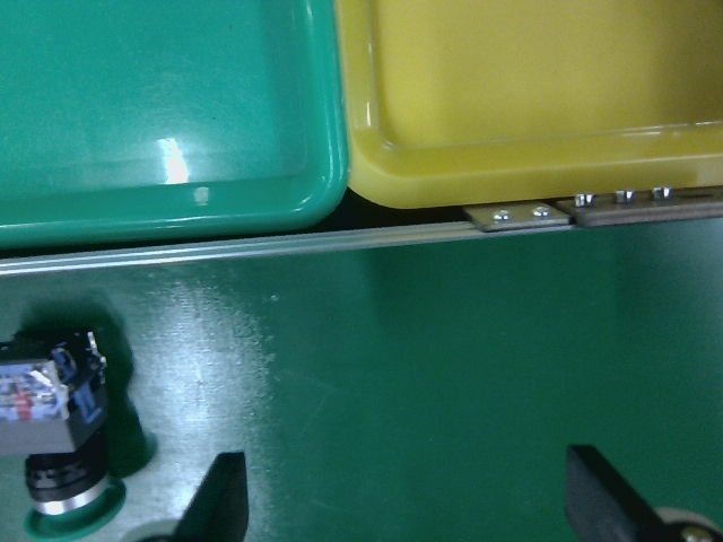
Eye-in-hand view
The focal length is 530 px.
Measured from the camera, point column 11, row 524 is 23.8 cm away.
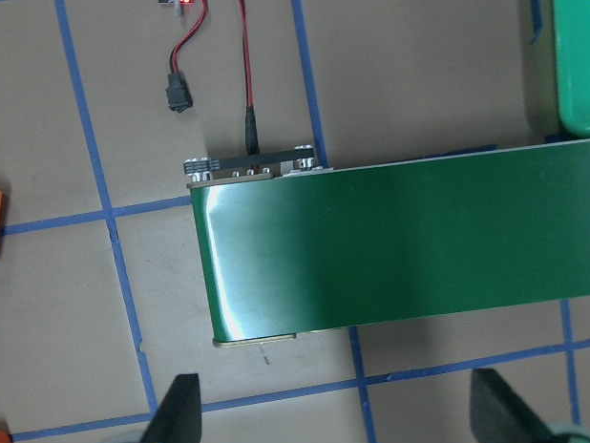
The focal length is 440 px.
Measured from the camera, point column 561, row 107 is 44.9 cm away.
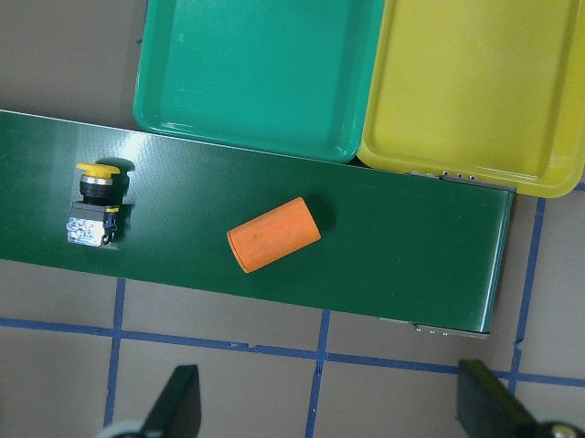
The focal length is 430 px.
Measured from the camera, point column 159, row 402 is 12.0 cm away.
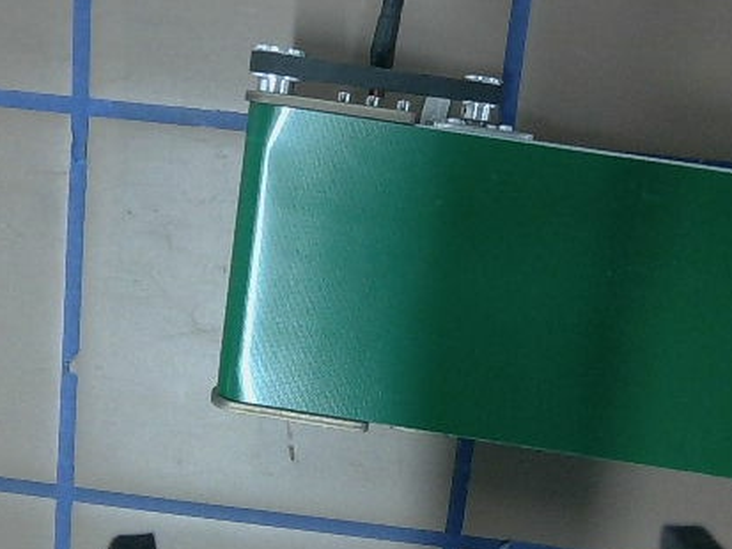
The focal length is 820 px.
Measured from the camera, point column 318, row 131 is 38.8 cm away.
